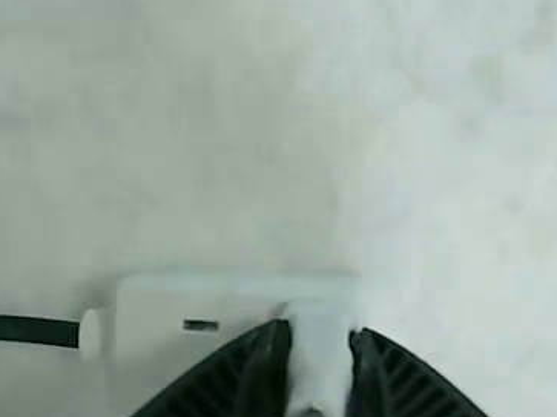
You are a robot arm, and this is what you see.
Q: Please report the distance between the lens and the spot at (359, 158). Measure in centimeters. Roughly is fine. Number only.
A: 14
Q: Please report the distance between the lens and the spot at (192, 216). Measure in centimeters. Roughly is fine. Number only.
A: 14
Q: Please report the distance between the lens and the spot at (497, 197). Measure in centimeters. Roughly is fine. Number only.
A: 13
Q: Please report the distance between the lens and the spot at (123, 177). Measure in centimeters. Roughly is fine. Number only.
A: 14
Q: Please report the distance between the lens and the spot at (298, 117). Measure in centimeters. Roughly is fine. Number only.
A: 14
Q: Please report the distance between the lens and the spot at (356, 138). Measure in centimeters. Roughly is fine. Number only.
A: 13
